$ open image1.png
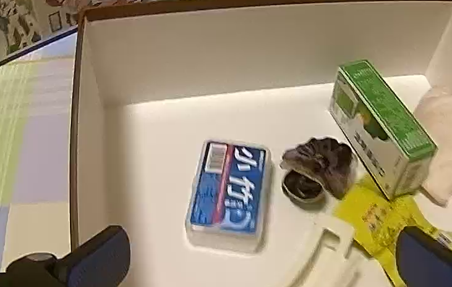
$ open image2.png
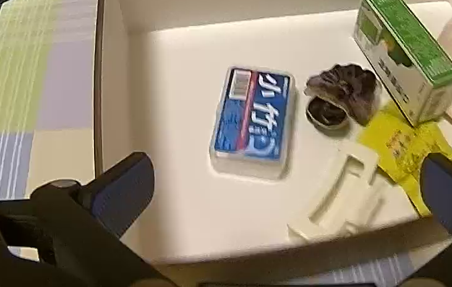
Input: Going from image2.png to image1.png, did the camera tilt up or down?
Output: up
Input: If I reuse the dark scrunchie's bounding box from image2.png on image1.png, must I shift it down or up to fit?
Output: down
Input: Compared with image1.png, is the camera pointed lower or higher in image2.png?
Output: lower
